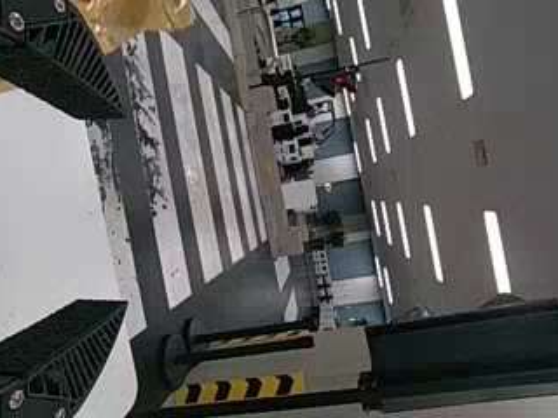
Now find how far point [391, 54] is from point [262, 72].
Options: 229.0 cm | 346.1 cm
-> 229.0 cm
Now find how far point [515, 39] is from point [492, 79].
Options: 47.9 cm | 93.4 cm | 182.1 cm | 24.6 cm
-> 47.9 cm
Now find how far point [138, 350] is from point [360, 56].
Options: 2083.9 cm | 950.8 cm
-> 950.8 cm
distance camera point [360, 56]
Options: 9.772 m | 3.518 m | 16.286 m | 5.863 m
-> 9.772 m
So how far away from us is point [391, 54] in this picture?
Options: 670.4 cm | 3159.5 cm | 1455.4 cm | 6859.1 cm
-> 670.4 cm
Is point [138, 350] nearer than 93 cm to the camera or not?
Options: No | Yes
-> No
